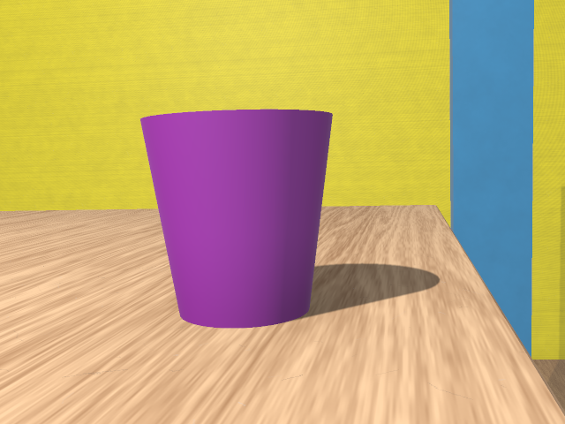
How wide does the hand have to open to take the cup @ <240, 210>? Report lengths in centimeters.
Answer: roughly 6.9 centimeters
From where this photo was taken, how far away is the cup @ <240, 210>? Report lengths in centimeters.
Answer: roughly 22.9 centimeters
